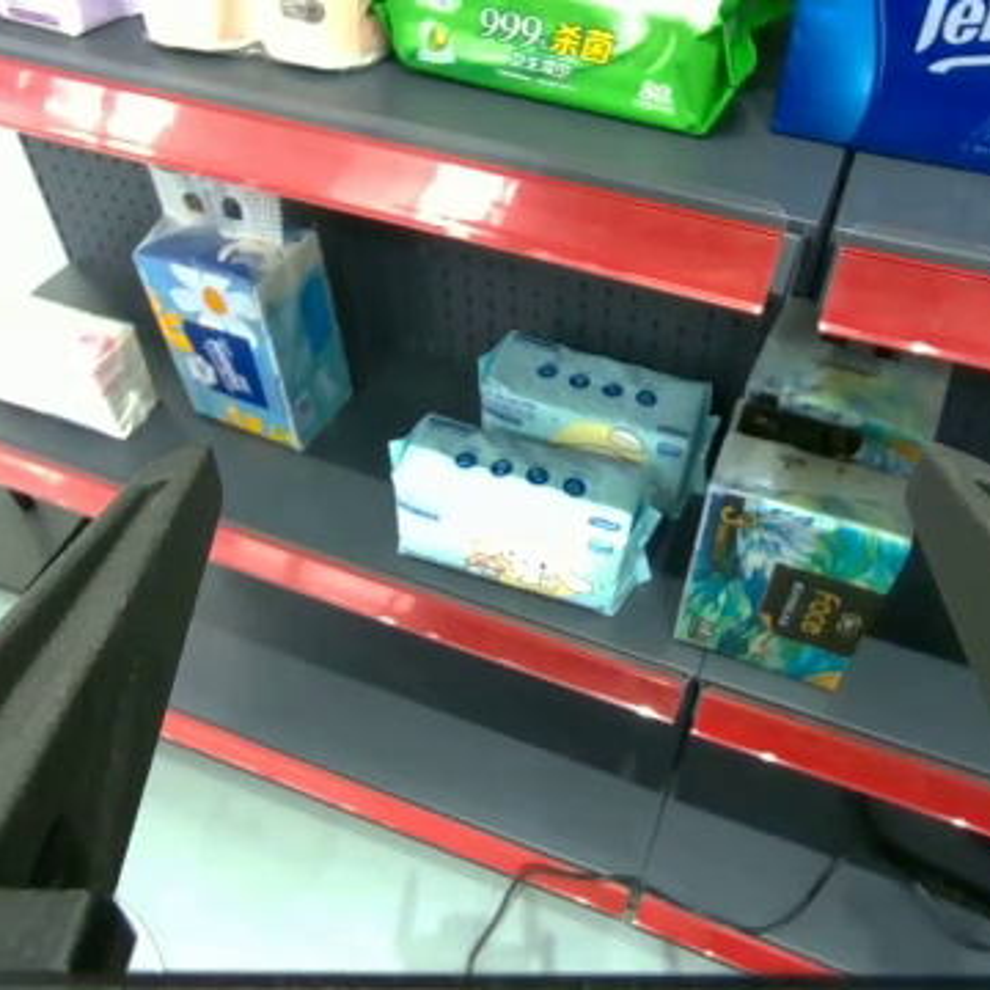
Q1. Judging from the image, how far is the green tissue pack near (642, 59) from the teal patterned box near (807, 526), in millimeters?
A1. 296 mm.

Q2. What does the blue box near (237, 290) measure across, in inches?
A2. 6.1 in.

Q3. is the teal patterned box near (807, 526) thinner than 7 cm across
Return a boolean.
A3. False

